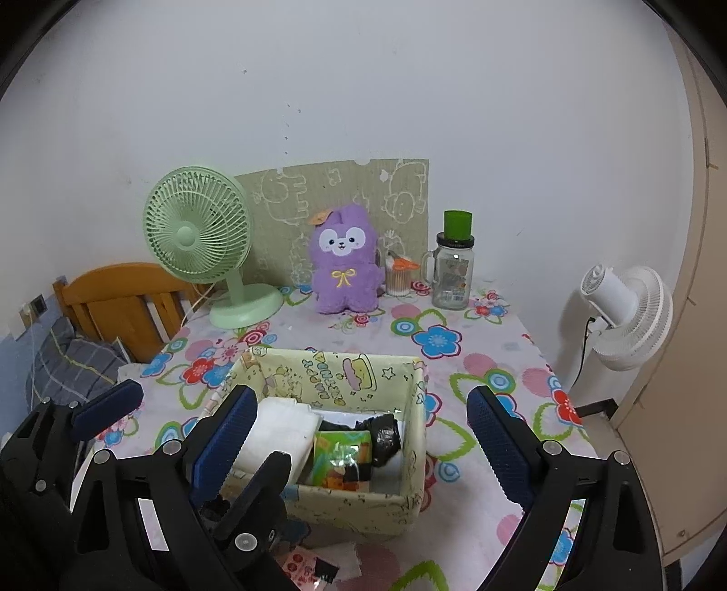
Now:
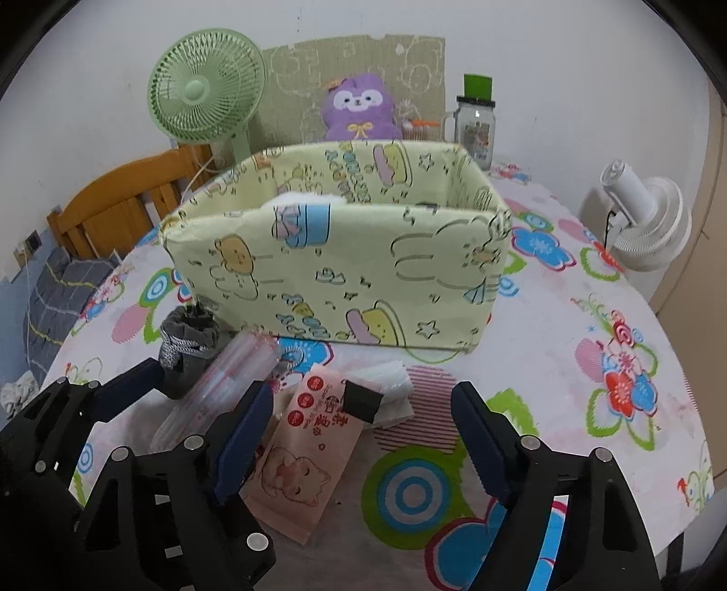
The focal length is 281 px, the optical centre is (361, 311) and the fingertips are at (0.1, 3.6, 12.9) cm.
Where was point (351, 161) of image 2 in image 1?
[324, 369]
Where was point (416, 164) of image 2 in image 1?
[379, 375]
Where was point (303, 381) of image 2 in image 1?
[290, 555]
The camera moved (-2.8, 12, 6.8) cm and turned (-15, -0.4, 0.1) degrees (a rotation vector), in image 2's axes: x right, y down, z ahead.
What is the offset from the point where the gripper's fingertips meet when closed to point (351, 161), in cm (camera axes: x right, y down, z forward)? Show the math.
Same point in image 1: (324, 369)
Lens distortion: too large to triangulate
Depth by eye: about 22.6 cm
Right of the camera: about -1.0 cm
Down from the camera: about -13.4 cm
Offset = (right, down, depth) - fingertips = (-1.0, -13.4, 22.6) - (0.1, 3.6, 12.9) = (-1.1, -17.0, 9.7) cm
Would the fingertips close on that exact spot? no
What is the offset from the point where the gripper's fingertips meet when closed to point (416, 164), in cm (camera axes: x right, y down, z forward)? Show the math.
Same point in image 1: (379, 375)
Lens distortion: too large to triangulate
Depth by eye: about 21.9 cm
Right of the camera: about 4.8 cm
Down from the camera: about -12.9 cm
Offset = (right, down, depth) - fingertips = (4.8, -12.9, 21.9) - (0.1, 3.6, 12.9) = (4.7, -16.5, 9.0) cm
Would the fingertips close on that exact spot? no
